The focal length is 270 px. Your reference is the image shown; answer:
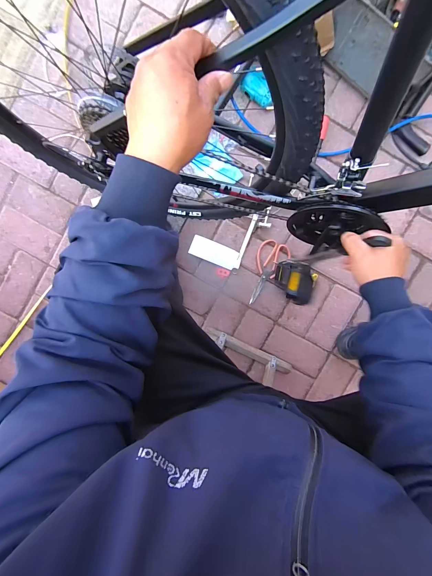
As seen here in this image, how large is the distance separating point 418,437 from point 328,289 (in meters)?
0.585

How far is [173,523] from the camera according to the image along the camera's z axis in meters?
0.181

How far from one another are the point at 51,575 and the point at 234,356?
72.4cm

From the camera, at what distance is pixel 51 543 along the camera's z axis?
0.512 ft

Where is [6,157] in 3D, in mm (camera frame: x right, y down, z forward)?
(-610, -379, 798)

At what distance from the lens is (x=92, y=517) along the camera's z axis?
0.566 ft

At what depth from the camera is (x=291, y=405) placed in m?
0.414

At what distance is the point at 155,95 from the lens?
24.6 cm

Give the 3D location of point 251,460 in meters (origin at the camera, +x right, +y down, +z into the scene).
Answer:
(0.029, 0.140, 0.223)

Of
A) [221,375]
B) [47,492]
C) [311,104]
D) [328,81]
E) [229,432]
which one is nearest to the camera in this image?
[47,492]

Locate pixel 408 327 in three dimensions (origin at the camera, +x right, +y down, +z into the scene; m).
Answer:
(0.257, 0.053, 0.368)

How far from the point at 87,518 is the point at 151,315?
183 millimetres

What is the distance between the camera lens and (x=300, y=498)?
0.232m

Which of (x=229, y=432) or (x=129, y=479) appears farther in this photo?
(x=229, y=432)

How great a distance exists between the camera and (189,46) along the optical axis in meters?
0.248

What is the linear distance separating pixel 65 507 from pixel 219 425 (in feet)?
0.413

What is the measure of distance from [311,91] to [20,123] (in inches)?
23.98

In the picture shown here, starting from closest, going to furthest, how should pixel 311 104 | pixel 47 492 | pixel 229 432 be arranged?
pixel 47 492 → pixel 229 432 → pixel 311 104

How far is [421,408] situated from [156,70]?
1.486 feet

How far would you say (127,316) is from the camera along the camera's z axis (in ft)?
0.915

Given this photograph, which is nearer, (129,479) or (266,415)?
(129,479)

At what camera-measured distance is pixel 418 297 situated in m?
0.856

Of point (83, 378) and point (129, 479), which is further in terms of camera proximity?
point (83, 378)
